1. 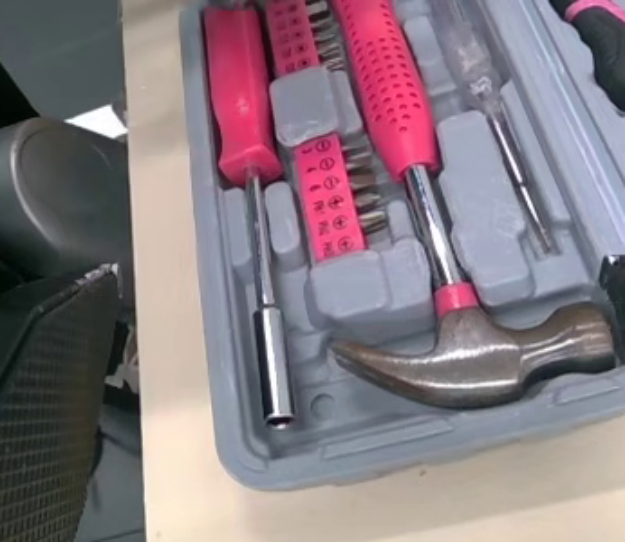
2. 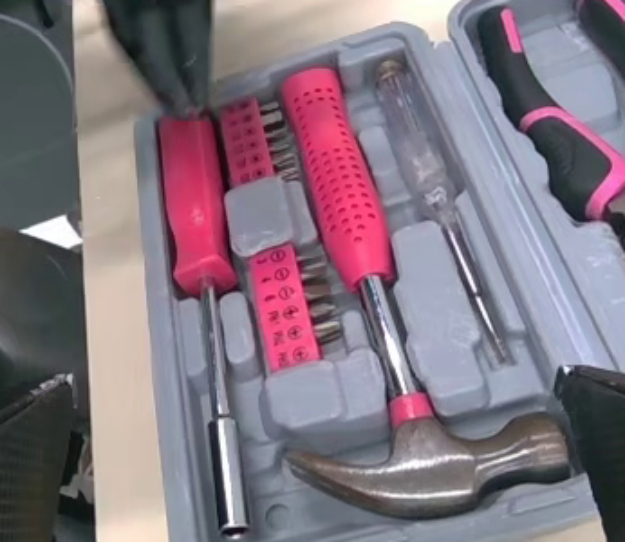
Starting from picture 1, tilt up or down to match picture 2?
up
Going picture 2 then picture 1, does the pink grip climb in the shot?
yes
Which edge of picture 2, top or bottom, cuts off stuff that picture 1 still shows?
bottom
